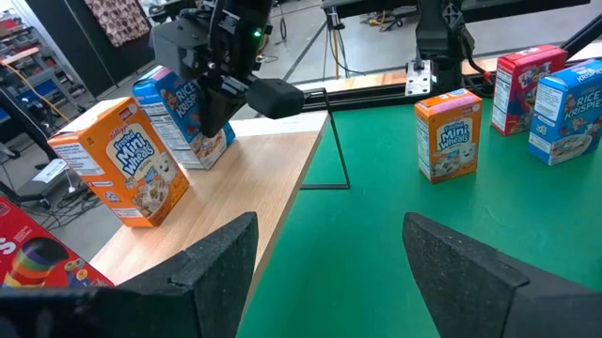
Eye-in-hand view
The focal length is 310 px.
side shift to align with the blue box @ x=184, y=118	15 centimeters to the left.
forward reach from the fingertips to the blue box @ x=184, y=118	26 centimeters.
